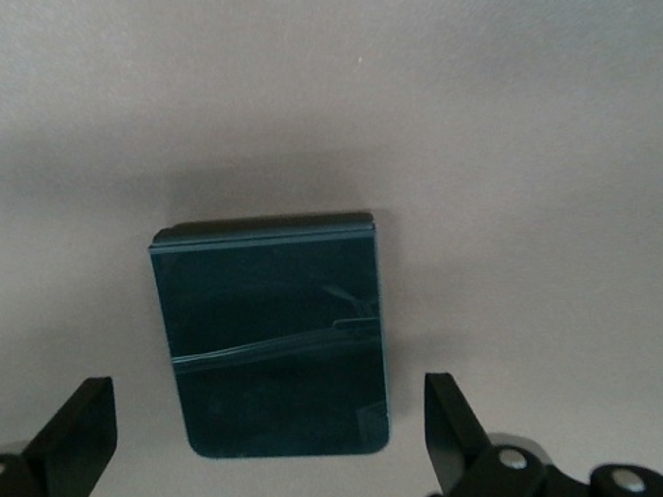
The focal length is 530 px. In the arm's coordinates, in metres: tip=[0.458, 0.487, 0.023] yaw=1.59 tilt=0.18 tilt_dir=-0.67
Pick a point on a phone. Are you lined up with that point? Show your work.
Phone: pixel (271, 334)
Where the gripper would land: (272, 377)
Gap right in the image ≈ 0.000 m
Gap up in the image ≈ 0.015 m
Image right, in the arm's axes = (cos(yaw), sin(yaw)) = (cos(1.59), sin(1.59)) = (-0.019, 1.000)
Image up, in the arm's axes = (-sin(yaw), cos(yaw)) = (-1.000, -0.019)
Move = gap right · image right + gap up · image up = 0.000 · (-0.019, 1.000) + 0.015 · (-1.000, -0.019) = (-0.015, 0.000) m
Target = tip + move = (0.458, 0.487) + (-0.015, 0.000) = (0.443, 0.487) m
Distance to move = √((-0.015)² + 0.000²) = 0.015 m
Lined up (within 0.02 m)? 0.015 < 0.02, so yes
